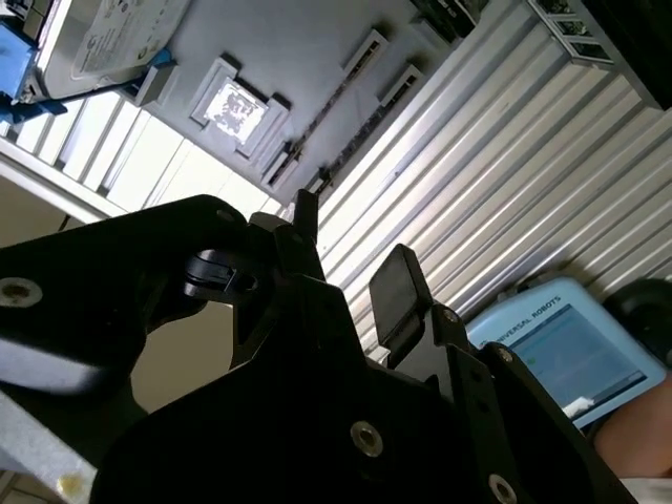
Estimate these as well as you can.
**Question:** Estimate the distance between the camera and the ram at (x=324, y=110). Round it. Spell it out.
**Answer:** thirteen inches

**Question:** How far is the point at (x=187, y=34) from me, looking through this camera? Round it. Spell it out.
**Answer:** twelve inches

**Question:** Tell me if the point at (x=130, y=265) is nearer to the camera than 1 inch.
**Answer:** no

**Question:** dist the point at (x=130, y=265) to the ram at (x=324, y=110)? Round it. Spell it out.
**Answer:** eleven inches

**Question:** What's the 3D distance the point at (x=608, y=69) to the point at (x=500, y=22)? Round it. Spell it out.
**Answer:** three inches

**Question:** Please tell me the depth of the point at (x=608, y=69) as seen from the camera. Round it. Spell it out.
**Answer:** eleven inches

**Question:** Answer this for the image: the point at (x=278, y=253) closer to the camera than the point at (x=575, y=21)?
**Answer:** yes

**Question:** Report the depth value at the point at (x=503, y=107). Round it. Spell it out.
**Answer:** thirteen inches

